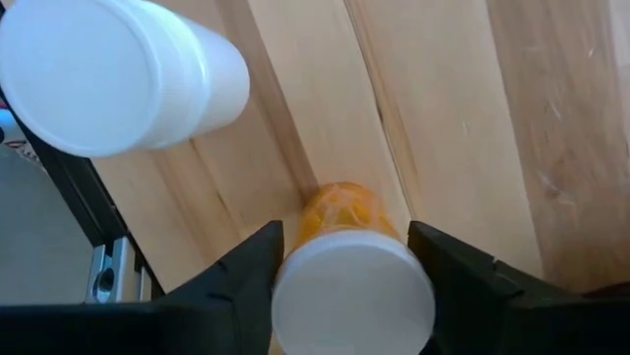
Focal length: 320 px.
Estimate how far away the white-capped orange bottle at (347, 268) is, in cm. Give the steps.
Physical size ≈ 3.6 cm
Endpoints: (280, 268), (422, 268)
Size in the image = 422 - 280 = 142 px
Distance from the camera = focal length × physical size / size in the image = 320 × 3.6 / 142 = 8.1 cm
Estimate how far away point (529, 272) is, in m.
0.150
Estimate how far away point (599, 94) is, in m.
0.130
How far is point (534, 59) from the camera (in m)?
0.127
